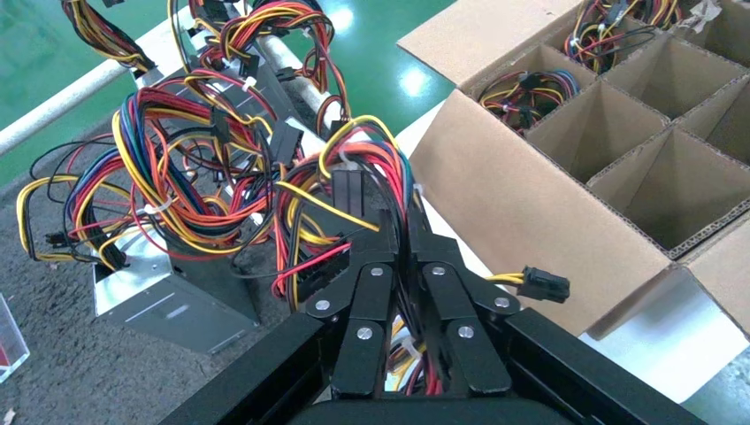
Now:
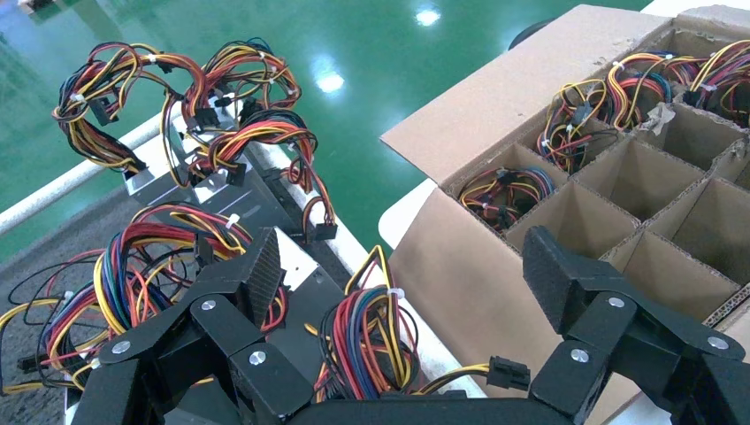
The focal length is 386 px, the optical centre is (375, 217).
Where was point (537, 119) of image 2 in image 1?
[566, 19]
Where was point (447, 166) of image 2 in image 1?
[468, 67]
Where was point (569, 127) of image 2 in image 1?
[601, 26]
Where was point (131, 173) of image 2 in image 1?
[140, 72]
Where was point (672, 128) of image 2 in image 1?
[716, 26]
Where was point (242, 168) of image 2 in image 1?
[255, 60]
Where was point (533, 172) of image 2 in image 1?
[559, 74]
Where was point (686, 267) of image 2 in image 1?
[715, 163]
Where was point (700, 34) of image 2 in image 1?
out of view
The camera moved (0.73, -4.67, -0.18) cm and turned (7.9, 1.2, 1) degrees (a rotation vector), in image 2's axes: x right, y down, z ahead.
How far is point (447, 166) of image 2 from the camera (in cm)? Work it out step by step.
In image 1: (468, 67)
Lens distortion: small
With the camera's turn undone = (468, 67) rotated by (-7.9, -1.2, -1) degrees = (454, 125)
Parallax in y = 125 - 166 = -41 px
Pixels from centre = 125 - 217 = -92 px
Depth = (focal length · move down - pixels from centre · move ahead) / parallax = (386 · (-4.67) - (-92) · (-0.18)) / (-41) = (-1802.62 - 16.56) / (-41) = -1819.18 / (-41) = 44.4 cm
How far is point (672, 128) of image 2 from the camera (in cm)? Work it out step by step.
In image 1: (716, 26)
Lens distortion: small
With the camera's turn undone = (716, 26) rotated by (-7.9, -1.2, -1) degrees = (681, 86)
Parallax in y = 86 - 128 = -42 px
Pixels from centre = 86 - 217 = -131 px
Depth = (focal length · move down - pixels from centre · move ahead) / parallax = (386 · (-4.67) - (-131) · (-0.18)) / (-42) = (-1802.62 - 23.58) / (-42) = -1826.2 / (-42) = 43.5 cm
